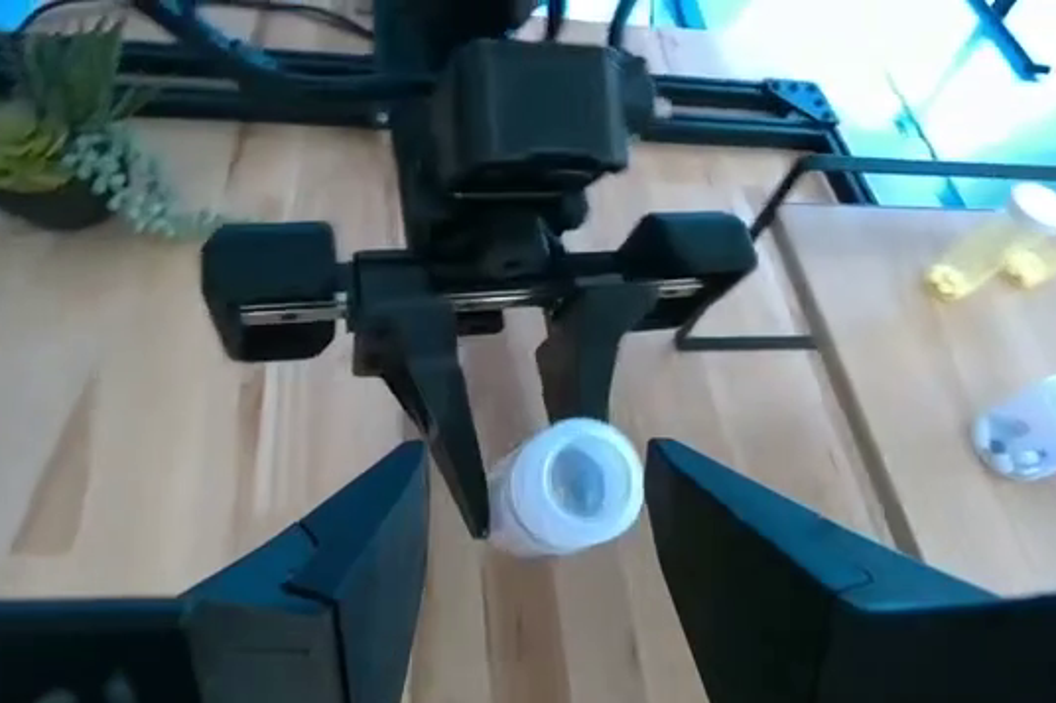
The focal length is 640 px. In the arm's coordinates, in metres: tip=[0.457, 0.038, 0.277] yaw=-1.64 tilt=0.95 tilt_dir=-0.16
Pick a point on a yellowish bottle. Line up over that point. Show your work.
Yellowish bottle: pixel (1037, 215)
Where the gripper would land: (441, 675)
Offset right in the picture: about 0.248 m
Offset up in the picture: about 0.168 m
Picture right, in the arm's axes = (cos(yaw), sin(yaw)) = (cos(-1.64), sin(-1.64)) = (-0.069, -0.998)
Picture up, in the arm's axes = (-sin(yaw), cos(yaw)) = (0.998, -0.069)
Move = offset right * picture right + offset up * picture up = 0.248 * (-0.069, -0.998) + 0.168 * (0.998, -0.069) = (0.151, -0.259) m
Goal = tip + move = (0.457, 0.038) + (0.151, -0.259) = (0.608, -0.221) m
Length of the move = sqrt(0.151^2 + (-0.259)^2) = 0.300 m
Lined up before the move (within 0.02 m)? 0.300 >= 0.02, so no
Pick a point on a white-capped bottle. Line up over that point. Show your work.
White-capped bottle: pixel (568, 481)
Where the gripper would land: (441, 675)
Offset right in the picture: about 0.017 m
Offset up in the picture: about 0.019 m
Picture right, in the arm's axes = (cos(yaw), sin(yaw)) = (cos(-1.64), sin(-1.64)) = (-0.069, -0.998)
Picture up, in the arm's axes = (-sin(yaw), cos(yaw)) = (0.998, -0.069)
Move = offset right * picture right + offset up * picture up = 0.017 * (-0.069, -0.998) + 0.019 * (0.998, -0.069) = (0.018, -0.018) m
Goal = tip + move = (0.457, 0.038) + (0.018, -0.018) = (0.475, 0.020) m
Length of the move = sqrt(0.018^2 + (-0.018)^2) = 0.025 m
Lined up before the move (within 0.02 m)? 0.025 >= 0.02, so no
